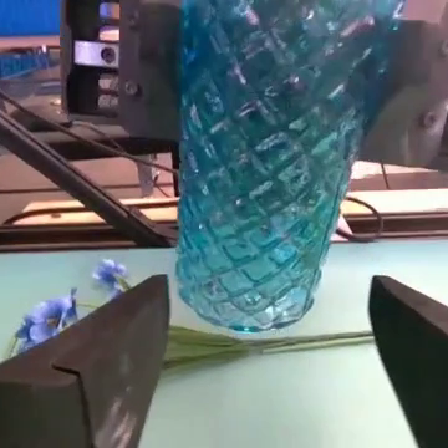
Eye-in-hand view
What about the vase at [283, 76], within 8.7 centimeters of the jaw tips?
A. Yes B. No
A. Yes

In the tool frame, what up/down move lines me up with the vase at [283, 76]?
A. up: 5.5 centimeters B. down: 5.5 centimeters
A. up: 5.5 centimeters

